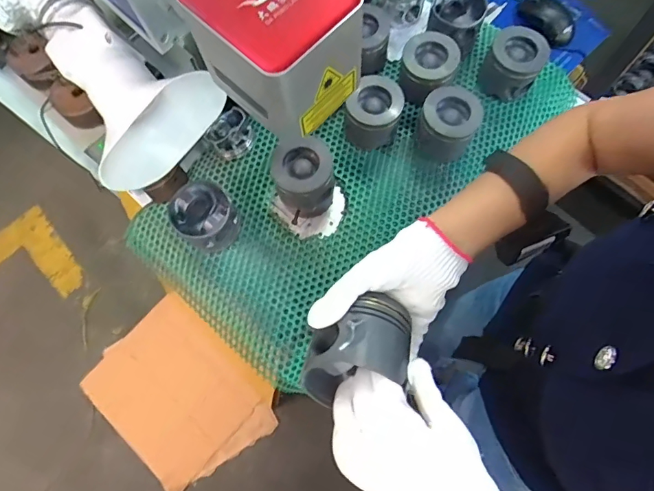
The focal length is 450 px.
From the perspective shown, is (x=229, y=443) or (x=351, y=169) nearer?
(x=351, y=169)

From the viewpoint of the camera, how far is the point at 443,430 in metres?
0.35

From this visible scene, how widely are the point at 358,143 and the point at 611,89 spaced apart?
102.2 cm

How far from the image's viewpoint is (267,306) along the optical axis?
67.3 cm

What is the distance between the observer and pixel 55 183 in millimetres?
1573

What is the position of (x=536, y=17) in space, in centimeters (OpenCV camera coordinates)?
(39.7, -43.0, 84.7)

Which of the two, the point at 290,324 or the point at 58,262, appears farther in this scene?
the point at 58,262

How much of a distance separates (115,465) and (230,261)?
1.03 metres

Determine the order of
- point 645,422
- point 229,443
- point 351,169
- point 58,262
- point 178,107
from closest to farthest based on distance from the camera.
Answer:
1. point 645,422
2. point 178,107
3. point 351,169
4. point 229,443
5. point 58,262

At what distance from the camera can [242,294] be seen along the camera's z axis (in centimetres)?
68.3

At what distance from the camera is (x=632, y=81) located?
1.30 m

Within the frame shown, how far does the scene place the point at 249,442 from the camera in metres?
1.34

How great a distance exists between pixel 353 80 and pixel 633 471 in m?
0.35

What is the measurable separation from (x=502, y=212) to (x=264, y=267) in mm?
388

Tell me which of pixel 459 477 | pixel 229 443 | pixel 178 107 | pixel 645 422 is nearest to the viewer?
pixel 645 422

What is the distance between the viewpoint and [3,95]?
691 millimetres

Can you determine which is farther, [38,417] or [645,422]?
[38,417]

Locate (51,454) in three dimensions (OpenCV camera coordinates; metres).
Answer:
(-0.861, 0.651, 1.400)

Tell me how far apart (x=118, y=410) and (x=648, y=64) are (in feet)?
6.21

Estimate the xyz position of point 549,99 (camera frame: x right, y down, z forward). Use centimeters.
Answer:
(39.8, -26.1, 80.1)

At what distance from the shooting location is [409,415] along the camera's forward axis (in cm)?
35.1

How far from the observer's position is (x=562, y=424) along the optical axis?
0.29 meters

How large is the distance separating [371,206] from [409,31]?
0.36m
